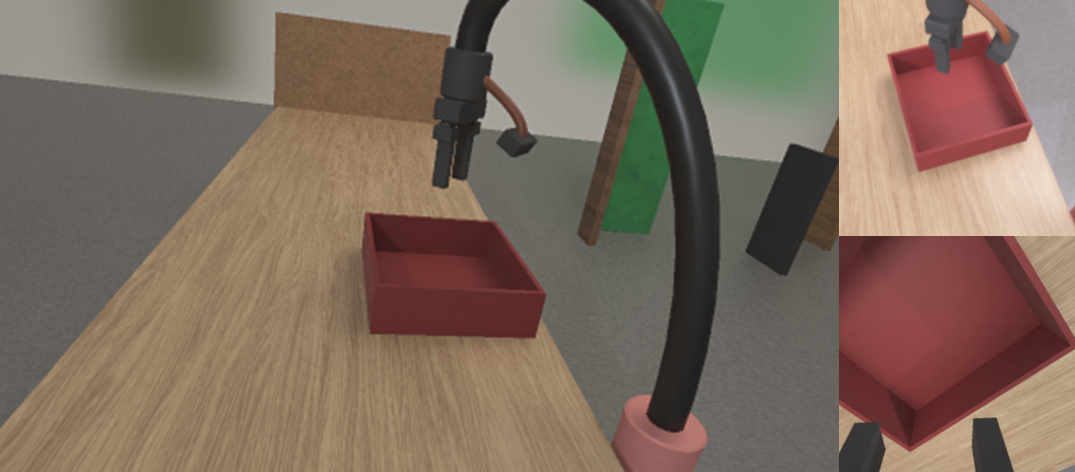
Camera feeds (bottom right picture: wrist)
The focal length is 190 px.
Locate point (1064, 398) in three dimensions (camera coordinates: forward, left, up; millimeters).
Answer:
(352, -191, -78)

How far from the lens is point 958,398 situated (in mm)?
283

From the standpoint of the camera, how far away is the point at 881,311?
253mm

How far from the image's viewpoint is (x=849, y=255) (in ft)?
0.68

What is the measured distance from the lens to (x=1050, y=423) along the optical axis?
380 mm

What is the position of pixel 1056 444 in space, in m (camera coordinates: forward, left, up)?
(0.411, -0.205, -0.186)

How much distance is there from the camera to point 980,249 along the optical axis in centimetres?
22.6

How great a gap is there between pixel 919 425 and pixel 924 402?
0.135ft

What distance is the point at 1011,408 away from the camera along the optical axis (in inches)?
14.01

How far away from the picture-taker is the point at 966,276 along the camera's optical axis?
240 millimetres

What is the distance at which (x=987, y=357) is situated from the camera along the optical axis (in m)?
0.30

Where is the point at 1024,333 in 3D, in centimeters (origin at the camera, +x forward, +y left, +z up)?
(28.2, -9.7, 3.0)

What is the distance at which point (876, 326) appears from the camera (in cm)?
26.3
